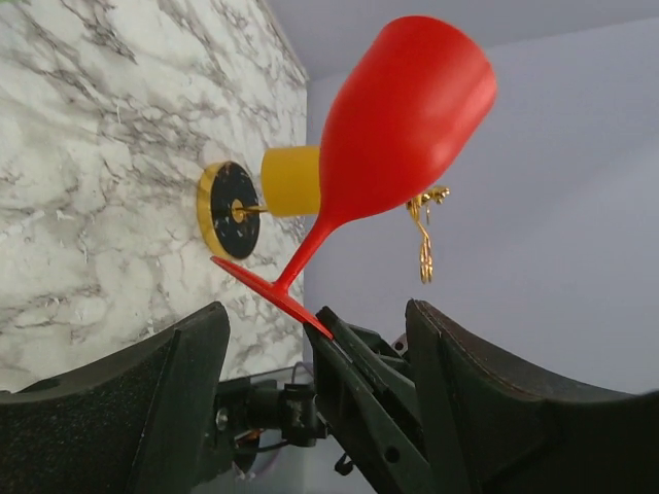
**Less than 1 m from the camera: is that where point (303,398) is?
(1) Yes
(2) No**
1

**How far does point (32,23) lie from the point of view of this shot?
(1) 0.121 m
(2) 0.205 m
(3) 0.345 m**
3

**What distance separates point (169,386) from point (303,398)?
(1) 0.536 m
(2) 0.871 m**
1

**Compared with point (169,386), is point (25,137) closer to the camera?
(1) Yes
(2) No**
2

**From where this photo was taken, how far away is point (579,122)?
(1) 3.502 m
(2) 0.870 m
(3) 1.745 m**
2

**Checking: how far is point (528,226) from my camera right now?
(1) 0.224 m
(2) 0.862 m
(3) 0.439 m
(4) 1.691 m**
2

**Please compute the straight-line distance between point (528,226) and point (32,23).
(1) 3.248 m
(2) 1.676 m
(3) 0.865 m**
3

